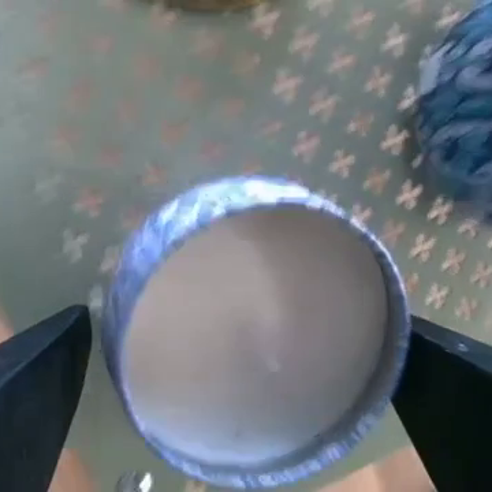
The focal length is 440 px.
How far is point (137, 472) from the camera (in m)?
0.12
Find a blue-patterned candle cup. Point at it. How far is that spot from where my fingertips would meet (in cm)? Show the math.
Where the fingertips would meet: pixel (241, 322), depth ≈ 10.9 cm
Blue-patterned candle cup: pixel (257, 319), depth ≈ 8.2 cm
Forward = object depth − fingertip depth = 8.2 − 10.9 = -2.7 cm
Right of the fingertips ≈ 0.0 cm
Down from the fingertips ≈ -0.5 cm
Total distance = √(forward² + right² + down²) = √((-2.7)² + 0.0² + (-0.5)²) = 2.7 cm
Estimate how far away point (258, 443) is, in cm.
8.8
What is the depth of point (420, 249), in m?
0.13
